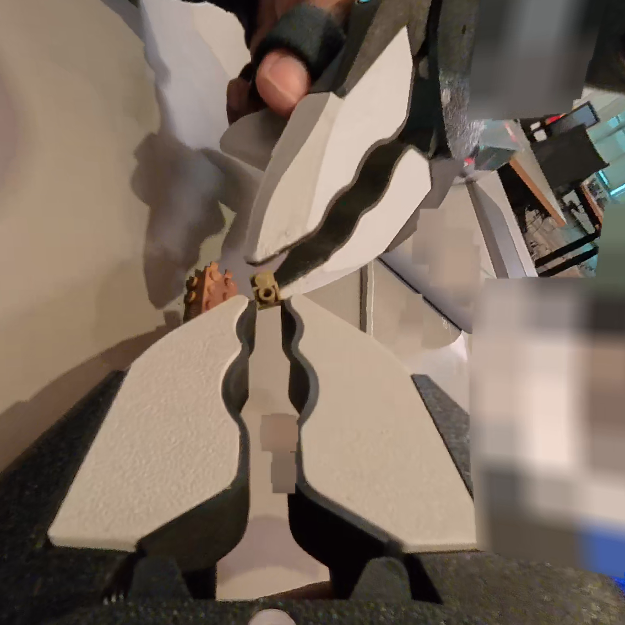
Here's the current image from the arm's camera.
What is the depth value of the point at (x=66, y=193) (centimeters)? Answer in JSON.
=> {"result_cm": 16.6}
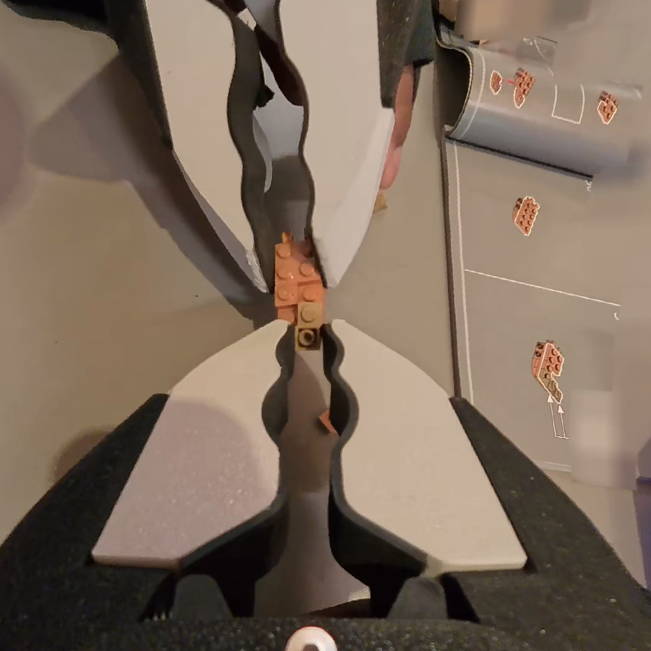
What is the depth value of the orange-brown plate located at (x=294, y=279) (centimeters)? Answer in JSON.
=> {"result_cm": 15.0}
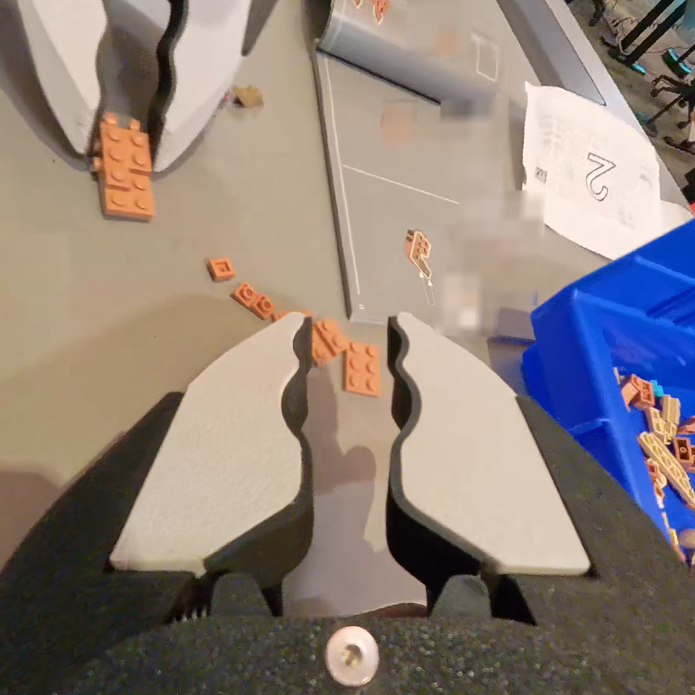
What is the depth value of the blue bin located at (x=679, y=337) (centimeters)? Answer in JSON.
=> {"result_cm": 23.8}
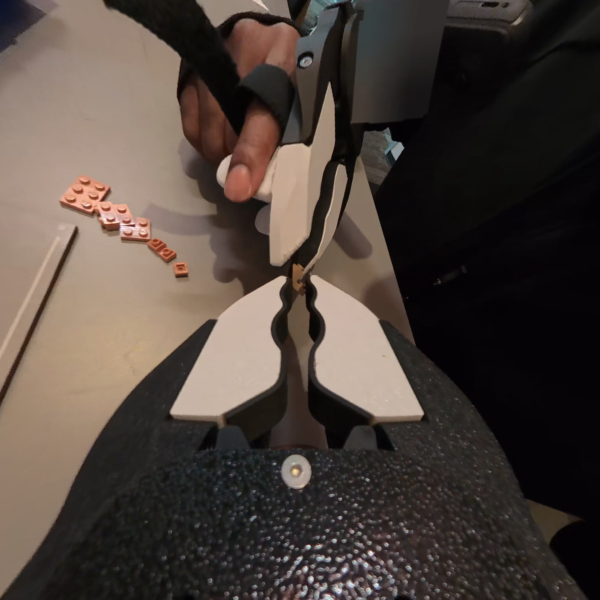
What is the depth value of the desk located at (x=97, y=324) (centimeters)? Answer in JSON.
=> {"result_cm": 13.4}
